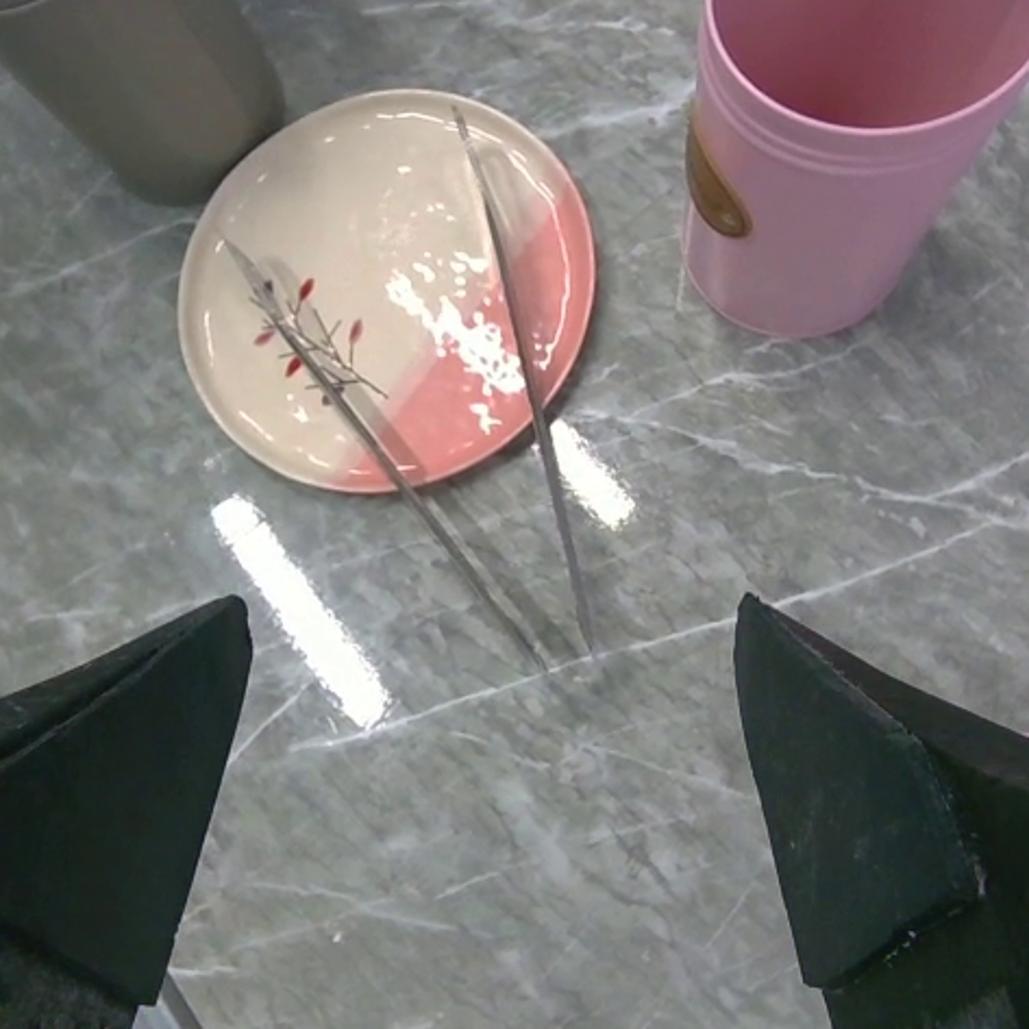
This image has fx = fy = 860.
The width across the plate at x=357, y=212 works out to 209 mm.
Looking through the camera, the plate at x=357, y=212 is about 433 mm away.
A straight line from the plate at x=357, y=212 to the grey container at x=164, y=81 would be 102 mm long.
